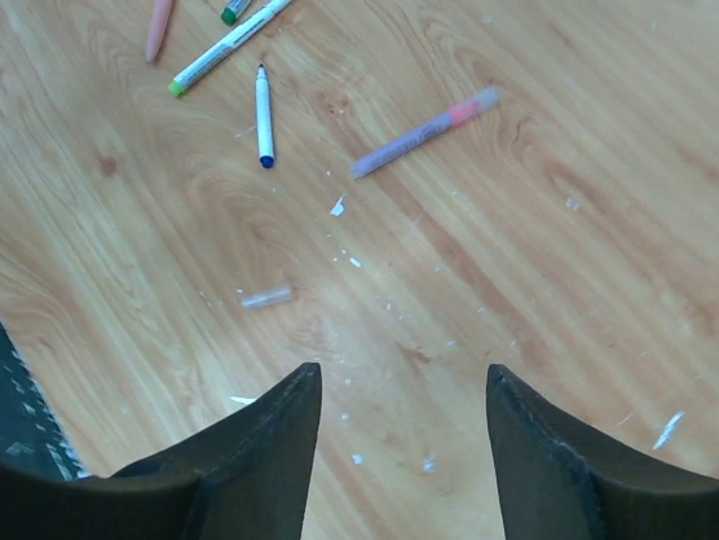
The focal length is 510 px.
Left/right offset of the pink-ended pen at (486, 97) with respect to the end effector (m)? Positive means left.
-0.063

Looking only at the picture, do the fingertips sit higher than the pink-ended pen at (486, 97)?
no

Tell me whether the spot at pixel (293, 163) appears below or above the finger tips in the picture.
above

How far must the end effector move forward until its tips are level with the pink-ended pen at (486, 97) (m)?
0.266

